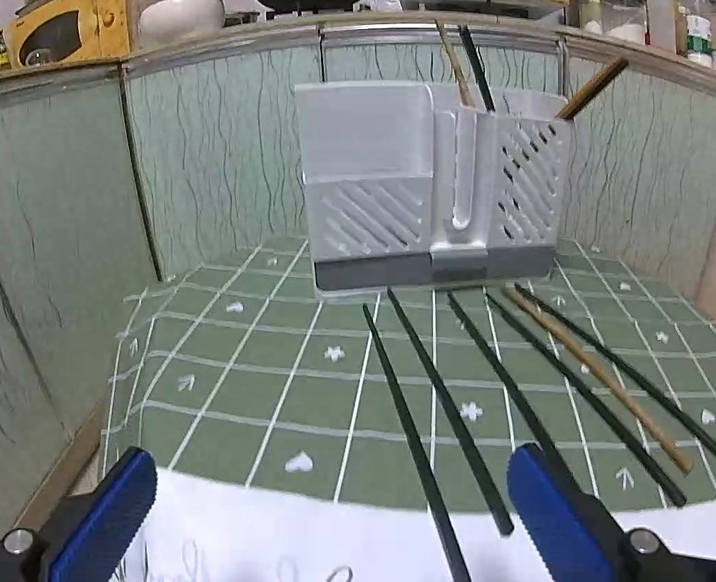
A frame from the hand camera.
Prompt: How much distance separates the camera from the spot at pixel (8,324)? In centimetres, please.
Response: 51.5 cm.

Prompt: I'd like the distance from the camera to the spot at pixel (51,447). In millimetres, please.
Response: 595 mm.

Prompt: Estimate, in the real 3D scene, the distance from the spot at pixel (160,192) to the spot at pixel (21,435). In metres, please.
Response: 0.597 m.

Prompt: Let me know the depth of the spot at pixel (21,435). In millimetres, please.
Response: 522 mm.

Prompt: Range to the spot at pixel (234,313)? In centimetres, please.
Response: 35.4 cm.

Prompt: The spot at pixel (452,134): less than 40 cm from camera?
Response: Yes.

